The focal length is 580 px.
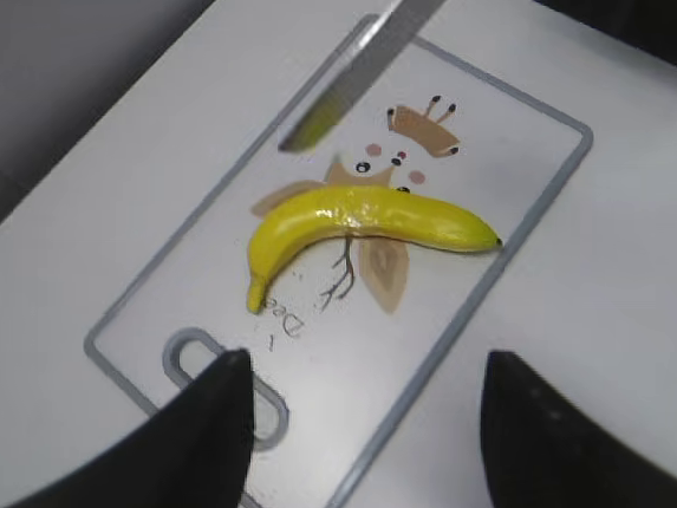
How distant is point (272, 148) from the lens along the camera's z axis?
467 millimetres

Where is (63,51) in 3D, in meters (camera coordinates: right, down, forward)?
(-0.243, -0.180, 0.522)

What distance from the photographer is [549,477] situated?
8.4 centimetres

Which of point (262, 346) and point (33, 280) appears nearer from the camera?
point (262, 346)

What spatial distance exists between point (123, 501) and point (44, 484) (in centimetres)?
43.1

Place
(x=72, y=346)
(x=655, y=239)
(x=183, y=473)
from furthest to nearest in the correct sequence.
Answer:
(x=72, y=346)
(x=655, y=239)
(x=183, y=473)

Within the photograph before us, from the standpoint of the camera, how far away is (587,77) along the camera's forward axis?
0.43 m

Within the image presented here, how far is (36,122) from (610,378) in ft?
1.69

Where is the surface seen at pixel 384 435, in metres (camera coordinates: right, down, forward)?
(0.031, 0.121, 0.390)

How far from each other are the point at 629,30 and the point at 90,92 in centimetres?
45.8

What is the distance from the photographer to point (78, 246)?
480mm

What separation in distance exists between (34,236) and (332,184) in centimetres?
25.3

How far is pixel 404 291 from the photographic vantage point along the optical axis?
41.3 centimetres

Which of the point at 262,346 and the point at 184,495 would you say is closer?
the point at 184,495

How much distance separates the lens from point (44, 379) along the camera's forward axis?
1.491ft

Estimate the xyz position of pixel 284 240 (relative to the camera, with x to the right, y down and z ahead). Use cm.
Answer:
(-3.8, -1.0, 41.0)

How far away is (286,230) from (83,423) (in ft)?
0.68

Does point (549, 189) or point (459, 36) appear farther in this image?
point (459, 36)

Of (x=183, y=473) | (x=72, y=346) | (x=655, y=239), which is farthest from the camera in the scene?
(x=72, y=346)

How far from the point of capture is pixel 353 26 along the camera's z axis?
1.587ft

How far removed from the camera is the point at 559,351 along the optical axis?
15.10 inches

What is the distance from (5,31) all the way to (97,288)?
220 mm

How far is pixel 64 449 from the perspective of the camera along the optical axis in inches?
17.16
